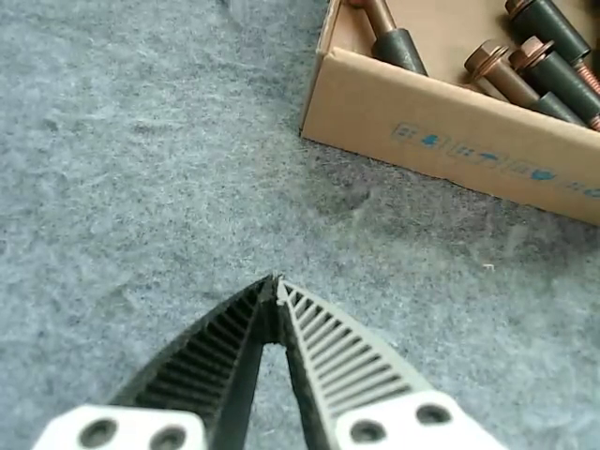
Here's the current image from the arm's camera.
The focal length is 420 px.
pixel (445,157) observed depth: 16cm.
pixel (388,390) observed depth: 8cm.
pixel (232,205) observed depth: 17cm.
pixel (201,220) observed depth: 16cm.
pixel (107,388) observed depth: 14cm.
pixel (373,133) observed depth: 16cm.
